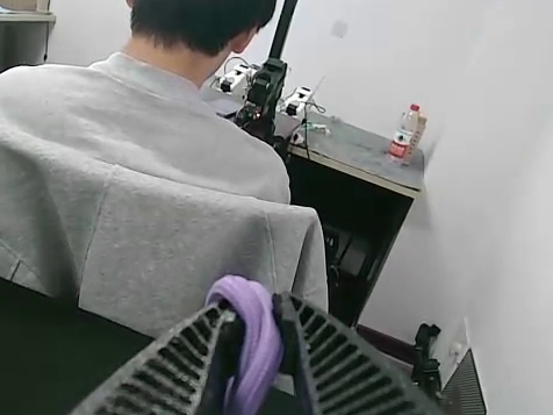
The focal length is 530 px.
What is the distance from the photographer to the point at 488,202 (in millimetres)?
2126

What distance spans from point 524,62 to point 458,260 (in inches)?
32.98

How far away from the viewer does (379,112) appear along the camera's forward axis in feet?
7.441

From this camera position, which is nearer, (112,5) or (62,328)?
(62,328)

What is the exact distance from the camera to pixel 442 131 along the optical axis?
7.281ft

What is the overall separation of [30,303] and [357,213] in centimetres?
163.1

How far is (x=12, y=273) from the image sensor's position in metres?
0.672

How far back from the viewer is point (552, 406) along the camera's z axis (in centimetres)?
115.1

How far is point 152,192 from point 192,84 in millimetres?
178

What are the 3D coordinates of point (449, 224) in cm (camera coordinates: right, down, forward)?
(72.9, 7.4, 219.6)

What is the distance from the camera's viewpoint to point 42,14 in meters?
2.459

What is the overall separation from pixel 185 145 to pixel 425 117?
66.76 inches

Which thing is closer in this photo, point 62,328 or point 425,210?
point 62,328

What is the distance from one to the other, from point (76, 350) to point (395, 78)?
6.269 ft

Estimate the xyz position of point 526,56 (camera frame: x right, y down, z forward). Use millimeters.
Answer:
(939, -566, 1951)

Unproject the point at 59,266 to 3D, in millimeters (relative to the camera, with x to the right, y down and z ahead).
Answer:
(-280, 77, 689)

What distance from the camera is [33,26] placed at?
8.315 ft

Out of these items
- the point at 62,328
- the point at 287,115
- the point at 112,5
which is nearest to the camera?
the point at 62,328

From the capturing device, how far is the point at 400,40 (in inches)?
84.74

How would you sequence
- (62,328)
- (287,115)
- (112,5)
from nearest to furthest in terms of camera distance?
(62,328) < (287,115) < (112,5)

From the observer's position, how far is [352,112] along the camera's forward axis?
229.0 centimetres

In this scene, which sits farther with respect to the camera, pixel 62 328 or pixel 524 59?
pixel 524 59

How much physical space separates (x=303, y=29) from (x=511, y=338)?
1.442 m
